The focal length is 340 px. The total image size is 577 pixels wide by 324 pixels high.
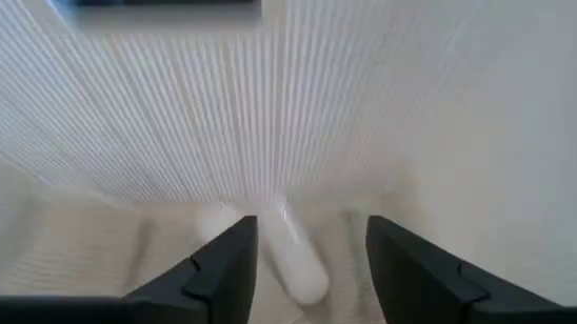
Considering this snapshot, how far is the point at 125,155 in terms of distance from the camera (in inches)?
7.81

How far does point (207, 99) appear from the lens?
6.73 inches

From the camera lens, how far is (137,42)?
14.3 cm

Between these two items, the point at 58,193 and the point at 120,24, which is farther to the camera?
the point at 58,193

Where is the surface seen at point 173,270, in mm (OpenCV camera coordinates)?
(-24, 23, 69)

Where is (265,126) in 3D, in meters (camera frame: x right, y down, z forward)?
(-0.013, -0.019, 0.190)

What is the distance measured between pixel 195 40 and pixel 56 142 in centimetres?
10.7

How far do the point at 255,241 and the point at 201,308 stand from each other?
4.1 cm

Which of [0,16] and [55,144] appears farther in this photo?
[55,144]

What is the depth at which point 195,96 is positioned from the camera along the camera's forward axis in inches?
6.63

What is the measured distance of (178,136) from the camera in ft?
0.625

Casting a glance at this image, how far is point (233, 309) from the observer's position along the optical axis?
7.4 cm

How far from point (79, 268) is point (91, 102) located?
92mm

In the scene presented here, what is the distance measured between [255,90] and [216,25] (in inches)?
1.48

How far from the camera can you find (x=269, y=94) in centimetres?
17.1

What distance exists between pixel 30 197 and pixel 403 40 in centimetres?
22.6

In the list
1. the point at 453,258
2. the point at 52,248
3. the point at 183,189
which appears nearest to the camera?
the point at 453,258

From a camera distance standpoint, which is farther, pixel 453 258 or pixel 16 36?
pixel 16 36

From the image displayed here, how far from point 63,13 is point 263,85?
0.087 metres

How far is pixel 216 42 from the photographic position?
0.480 feet

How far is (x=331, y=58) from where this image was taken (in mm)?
155

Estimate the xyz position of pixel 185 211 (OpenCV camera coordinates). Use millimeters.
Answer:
(-72, 35, 235)

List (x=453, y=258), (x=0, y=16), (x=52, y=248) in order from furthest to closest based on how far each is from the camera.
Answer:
1. (x=52, y=248)
2. (x=0, y=16)
3. (x=453, y=258)
